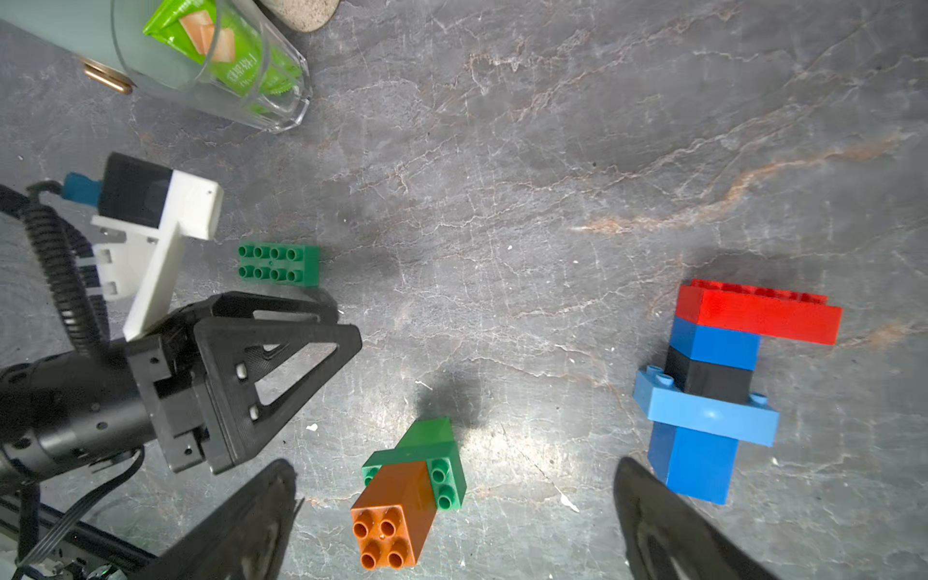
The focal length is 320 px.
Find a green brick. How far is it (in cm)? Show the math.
Pixel: (285, 264)
Opposite edges: (240, 262), (318, 267)
Apparent size = √((318 - 240)² + (267 - 262)²) = 78 px
Actual size ≈ 6.7 cm
Distance from the camera = focal length · actual size / apparent size = 320 · 6.7 / 78 = 27.5 cm
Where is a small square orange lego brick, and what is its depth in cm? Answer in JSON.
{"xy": [394, 510], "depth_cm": 17.0}
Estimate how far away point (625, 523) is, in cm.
9.0
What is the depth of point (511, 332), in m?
0.24
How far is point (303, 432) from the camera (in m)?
0.30
